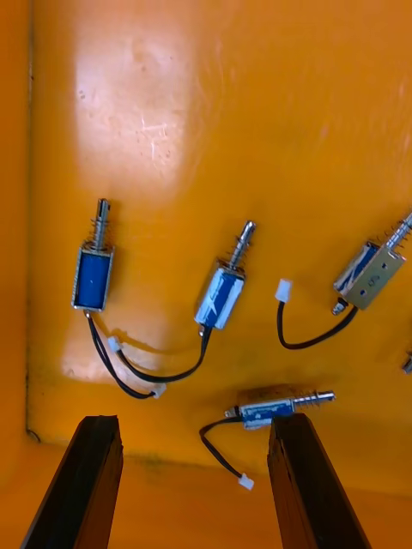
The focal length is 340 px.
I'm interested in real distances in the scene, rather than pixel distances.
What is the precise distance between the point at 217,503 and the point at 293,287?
0.438 feet

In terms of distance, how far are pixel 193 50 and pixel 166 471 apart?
0.743 feet

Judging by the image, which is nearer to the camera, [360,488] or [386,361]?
[386,361]

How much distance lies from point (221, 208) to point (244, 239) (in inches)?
0.72

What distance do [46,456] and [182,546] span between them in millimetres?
93

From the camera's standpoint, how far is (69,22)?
136 mm

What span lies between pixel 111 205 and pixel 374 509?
23.8 centimetres

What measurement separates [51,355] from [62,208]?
0.084 meters

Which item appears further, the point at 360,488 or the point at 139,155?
the point at 360,488

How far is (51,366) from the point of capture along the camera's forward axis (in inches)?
7.46

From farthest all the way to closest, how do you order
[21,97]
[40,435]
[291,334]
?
[40,435] > [291,334] > [21,97]

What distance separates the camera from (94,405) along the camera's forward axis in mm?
198

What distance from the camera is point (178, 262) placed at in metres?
0.167

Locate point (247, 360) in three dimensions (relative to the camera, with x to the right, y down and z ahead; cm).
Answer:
(2.7, 5.2, 18.5)

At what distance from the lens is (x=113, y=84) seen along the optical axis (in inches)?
5.62

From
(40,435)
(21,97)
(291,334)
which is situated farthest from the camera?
(40,435)

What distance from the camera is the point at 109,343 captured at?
181mm

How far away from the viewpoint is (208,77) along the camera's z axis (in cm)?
14.1

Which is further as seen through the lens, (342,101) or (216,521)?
(216,521)

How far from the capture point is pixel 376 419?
0.197 m

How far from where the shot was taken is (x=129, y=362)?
0.612ft

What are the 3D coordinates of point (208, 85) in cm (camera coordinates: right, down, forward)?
(0.4, -7.7, 14.2)

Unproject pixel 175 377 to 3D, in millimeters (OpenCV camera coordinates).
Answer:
(-12, 62, 188)
